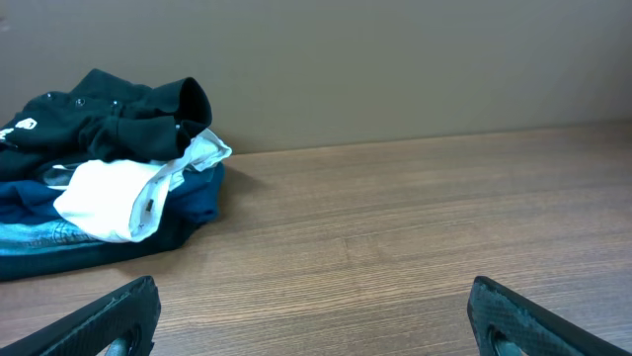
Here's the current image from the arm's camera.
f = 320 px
Operator: Say whether the white garment at (111, 202) is less than 21 in from the pincer tips.
Robot: yep
